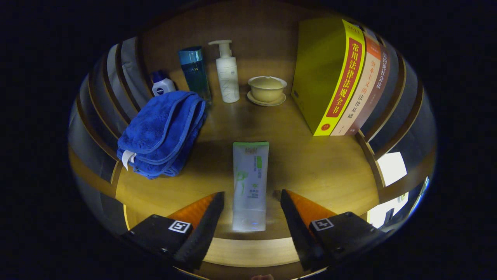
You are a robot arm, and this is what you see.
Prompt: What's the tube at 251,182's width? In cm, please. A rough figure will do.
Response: 4 cm.

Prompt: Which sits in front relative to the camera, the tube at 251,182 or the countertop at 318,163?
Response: The tube.

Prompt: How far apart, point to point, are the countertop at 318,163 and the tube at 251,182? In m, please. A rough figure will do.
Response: 0.12 m.

